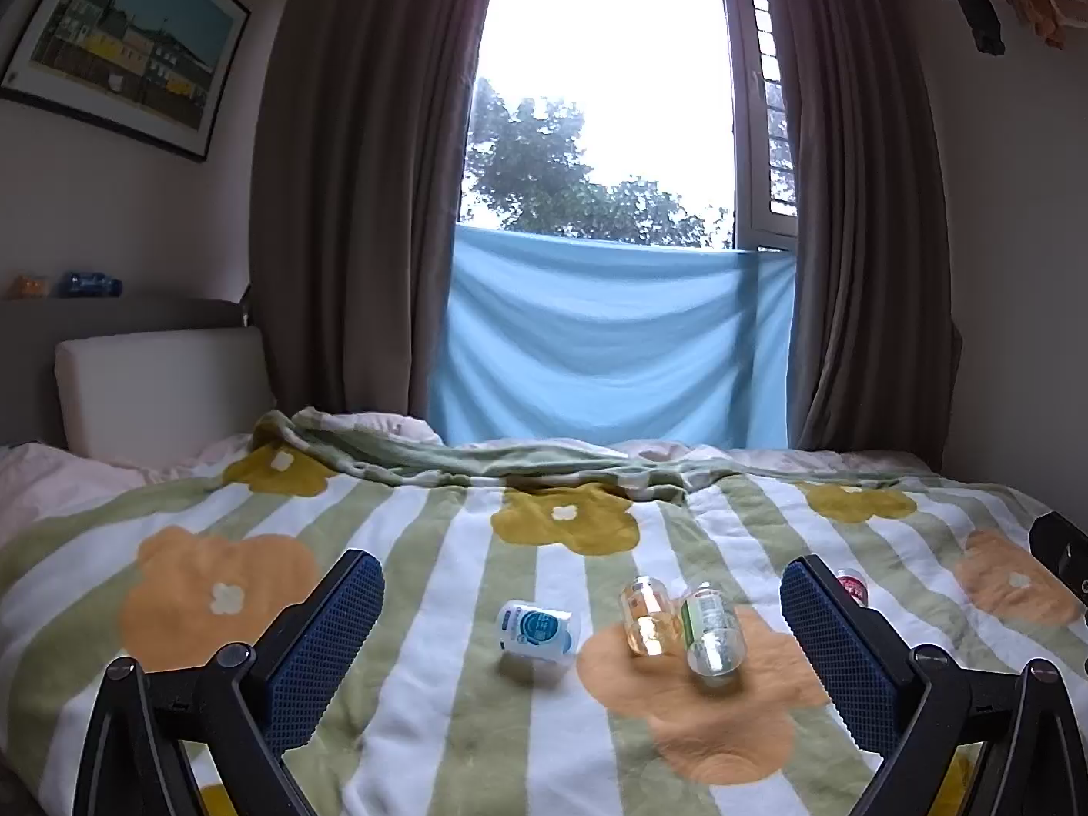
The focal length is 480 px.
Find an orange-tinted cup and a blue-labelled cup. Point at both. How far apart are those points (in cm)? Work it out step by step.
Orange-tinted cup: at (647, 615), depth ≈ 48.7 cm
Blue-labelled cup: at (537, 630), depth ≈ 43.7 cm
Difference across the image ≈ 11.5 cm
Depth difference = 48.7 − 43.7 = 5.0 cm
Total distance = √(difference across the image² + depth difference²) = √(11.5² + 5.0²) = 12.5 cm
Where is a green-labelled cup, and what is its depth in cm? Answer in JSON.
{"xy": [711, 630], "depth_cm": 44.0}
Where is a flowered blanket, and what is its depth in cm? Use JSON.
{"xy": [401, 719], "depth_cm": 35.0}
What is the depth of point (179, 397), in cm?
74.9
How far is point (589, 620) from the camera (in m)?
0.541
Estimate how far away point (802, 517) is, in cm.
75.8
